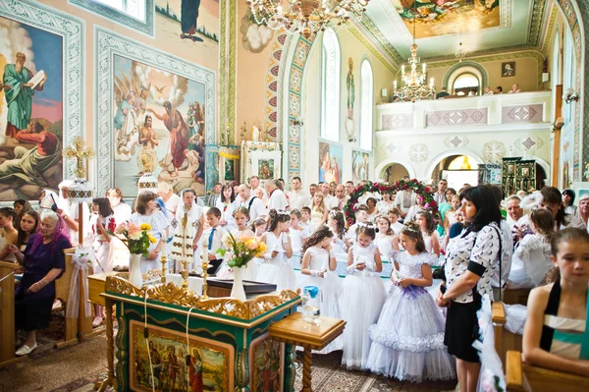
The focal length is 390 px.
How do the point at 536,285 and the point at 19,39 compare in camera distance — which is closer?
the point at 536,285

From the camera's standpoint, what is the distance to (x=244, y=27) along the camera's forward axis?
40.6 feet

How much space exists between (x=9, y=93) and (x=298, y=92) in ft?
26.3

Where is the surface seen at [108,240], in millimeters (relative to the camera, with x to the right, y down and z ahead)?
(-2748, 653, 5801)

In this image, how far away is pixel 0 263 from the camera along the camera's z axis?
432 centimetres

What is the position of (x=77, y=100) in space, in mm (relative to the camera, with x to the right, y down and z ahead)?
(-4478, -1961, 8086)

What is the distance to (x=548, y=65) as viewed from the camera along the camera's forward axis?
61.2ft

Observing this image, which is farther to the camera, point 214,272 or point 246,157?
point 246,157

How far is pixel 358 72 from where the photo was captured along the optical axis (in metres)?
17.9

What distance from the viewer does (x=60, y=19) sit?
25.3ft

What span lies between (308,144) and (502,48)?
13.4 m

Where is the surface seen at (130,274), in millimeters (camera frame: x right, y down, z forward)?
(-1529, 730, 3650)

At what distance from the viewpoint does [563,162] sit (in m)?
11.4

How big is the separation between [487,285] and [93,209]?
5515 millimetres

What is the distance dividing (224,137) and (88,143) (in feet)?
14.4

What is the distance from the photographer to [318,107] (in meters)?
14.4

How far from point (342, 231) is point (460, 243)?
150 inches

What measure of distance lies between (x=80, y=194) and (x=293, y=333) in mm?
4757

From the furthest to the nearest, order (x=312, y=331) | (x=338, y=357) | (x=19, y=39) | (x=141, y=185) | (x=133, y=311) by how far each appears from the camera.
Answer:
(x=141, y=185), (x=19, y=39), (x=338, y=357), (x=133, y=311), (x=312, y=331)

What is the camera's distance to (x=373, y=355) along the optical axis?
4047 millimetres

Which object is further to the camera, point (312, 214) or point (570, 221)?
point (312, 214)

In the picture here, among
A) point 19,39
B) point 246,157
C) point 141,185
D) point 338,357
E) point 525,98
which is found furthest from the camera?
point 525,98

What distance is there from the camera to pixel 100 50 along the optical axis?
8.52 metres
